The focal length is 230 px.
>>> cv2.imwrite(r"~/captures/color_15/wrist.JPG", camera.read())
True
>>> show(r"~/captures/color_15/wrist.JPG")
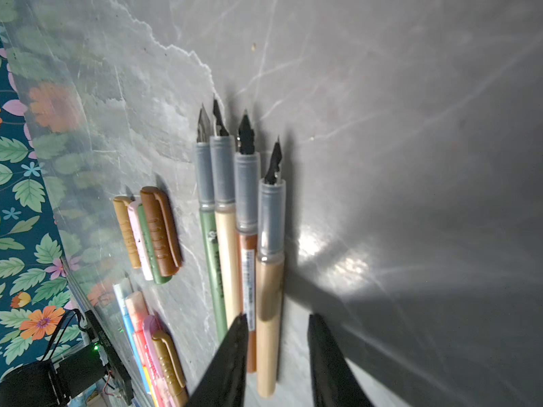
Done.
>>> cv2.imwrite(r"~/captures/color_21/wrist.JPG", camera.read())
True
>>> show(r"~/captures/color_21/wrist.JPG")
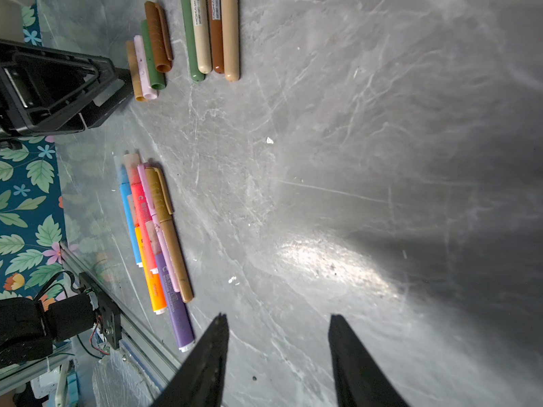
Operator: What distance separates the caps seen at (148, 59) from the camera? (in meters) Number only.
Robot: 0.212
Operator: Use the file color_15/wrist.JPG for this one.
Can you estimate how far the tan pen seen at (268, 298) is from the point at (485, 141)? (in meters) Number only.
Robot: 0.087
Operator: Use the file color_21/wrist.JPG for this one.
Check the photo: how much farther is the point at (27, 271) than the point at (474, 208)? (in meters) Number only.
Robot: 0.513
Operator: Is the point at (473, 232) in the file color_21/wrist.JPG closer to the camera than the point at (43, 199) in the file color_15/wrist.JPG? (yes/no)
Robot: yes
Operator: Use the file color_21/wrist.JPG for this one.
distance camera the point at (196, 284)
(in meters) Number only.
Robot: 0.233
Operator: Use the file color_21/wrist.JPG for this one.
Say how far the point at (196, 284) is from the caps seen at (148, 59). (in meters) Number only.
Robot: 0.207
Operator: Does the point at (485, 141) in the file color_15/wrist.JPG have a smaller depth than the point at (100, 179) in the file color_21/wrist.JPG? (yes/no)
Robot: yes
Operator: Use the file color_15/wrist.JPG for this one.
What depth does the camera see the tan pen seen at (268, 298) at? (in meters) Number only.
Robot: 0.100
